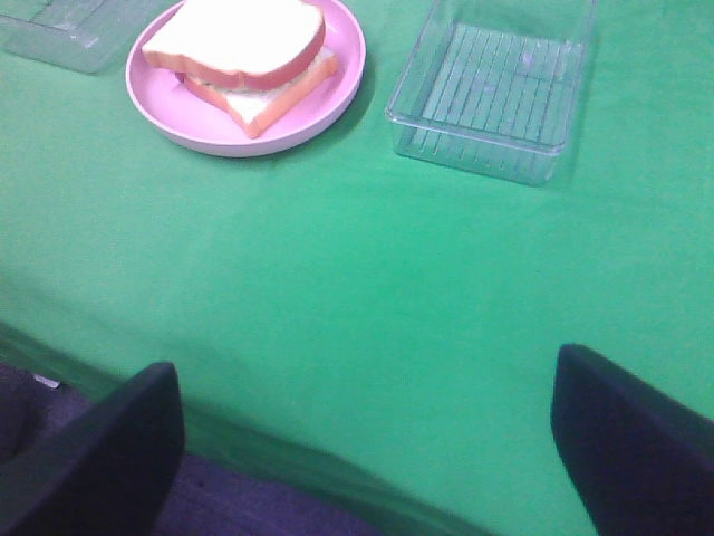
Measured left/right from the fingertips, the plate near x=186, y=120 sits 142 millimeters to the left.
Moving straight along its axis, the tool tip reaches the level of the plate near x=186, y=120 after 394 millimeters.
